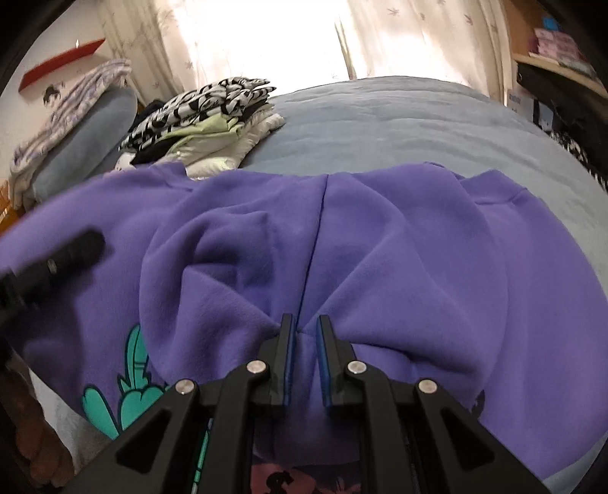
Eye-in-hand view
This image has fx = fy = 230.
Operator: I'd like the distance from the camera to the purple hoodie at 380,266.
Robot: Roughly 122 millimetres
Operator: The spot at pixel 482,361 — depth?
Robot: Roughly 75 millimetres
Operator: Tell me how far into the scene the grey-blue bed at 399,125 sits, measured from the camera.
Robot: Roughly 382 millimetres
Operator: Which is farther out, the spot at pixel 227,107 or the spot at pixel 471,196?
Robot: The spot at pixel 227,107
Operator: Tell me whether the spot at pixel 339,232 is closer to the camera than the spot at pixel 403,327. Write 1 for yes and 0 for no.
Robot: 0
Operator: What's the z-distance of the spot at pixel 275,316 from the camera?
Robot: Roughly 123 millimetres
